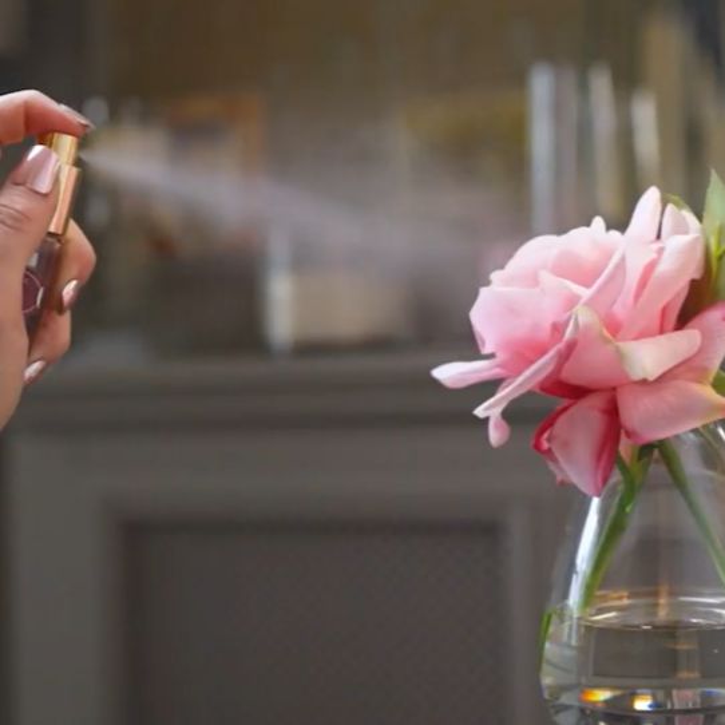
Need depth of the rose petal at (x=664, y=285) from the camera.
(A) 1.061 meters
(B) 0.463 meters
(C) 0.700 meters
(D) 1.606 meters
(C) 0.700 meters
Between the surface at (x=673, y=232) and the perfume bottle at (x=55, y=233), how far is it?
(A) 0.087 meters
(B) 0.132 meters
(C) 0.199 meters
(C) 0.199 meters
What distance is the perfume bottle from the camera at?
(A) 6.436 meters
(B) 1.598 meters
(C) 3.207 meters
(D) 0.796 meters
(D) 0.796 meters
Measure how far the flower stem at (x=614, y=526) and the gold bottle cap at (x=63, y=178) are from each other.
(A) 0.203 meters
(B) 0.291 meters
(A) 0.203 meters
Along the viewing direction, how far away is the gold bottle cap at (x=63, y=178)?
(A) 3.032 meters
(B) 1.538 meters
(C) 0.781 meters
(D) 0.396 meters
(C) 0.781 meters
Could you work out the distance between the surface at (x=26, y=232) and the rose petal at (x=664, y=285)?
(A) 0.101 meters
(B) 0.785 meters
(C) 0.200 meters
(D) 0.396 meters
(C) 0.200 meters
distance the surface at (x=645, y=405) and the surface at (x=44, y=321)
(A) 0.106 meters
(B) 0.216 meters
(B) 0.216 meters
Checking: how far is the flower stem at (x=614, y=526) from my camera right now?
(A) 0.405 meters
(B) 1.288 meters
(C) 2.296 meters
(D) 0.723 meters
(D) 0.723 meters
